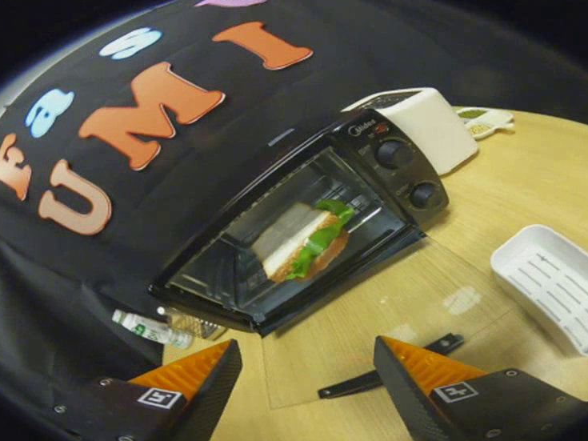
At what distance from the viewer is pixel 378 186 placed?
10.55 inches

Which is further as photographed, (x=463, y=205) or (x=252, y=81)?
(x=252, y=81)

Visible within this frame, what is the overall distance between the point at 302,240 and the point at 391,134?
0.164 meters

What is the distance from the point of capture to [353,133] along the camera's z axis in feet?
0.771

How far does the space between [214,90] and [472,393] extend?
0.783 meters

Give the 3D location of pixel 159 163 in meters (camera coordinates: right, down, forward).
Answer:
(-0.394, -0.204, 0.690)

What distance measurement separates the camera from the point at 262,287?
14.75 inches

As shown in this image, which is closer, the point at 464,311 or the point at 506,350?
the point at 506,350

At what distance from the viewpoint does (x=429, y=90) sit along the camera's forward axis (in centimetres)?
29.7

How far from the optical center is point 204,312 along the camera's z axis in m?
0.314

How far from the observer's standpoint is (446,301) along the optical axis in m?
0.222

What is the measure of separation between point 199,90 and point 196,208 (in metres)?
0.409

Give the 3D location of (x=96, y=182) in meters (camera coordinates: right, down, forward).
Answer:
(-0.649, -0.169, 0.679)

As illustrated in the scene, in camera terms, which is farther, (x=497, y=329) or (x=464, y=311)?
(x=464, y=311)

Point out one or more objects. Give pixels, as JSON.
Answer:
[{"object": "toaster oven", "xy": [298, 227]}, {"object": "white tray", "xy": [564, 289]}]

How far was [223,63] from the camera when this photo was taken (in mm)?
573

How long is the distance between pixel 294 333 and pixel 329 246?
0.556 feet

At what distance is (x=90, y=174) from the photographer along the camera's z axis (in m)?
0.661
